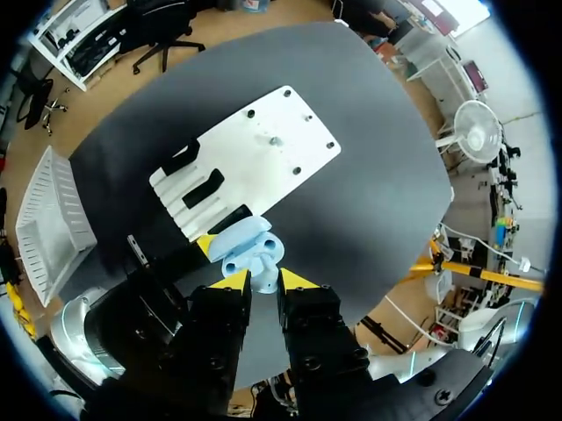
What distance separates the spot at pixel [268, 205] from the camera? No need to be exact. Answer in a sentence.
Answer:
That's 0.28 metres.
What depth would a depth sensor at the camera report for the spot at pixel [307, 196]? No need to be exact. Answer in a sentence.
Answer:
I'd say 0.30 metres.
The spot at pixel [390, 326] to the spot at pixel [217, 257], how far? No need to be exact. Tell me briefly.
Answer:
About 2.11 metres apart.
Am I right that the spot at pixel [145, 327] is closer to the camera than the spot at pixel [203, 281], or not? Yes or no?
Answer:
Yes.
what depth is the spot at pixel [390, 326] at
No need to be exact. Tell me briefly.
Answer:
Looks like 1.29 metres.
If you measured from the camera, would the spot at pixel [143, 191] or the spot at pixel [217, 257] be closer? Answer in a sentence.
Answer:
The spot at pixel [217, 257] is closer.
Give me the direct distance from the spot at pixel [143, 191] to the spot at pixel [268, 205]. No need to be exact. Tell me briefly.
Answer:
Around 0.21 metres.
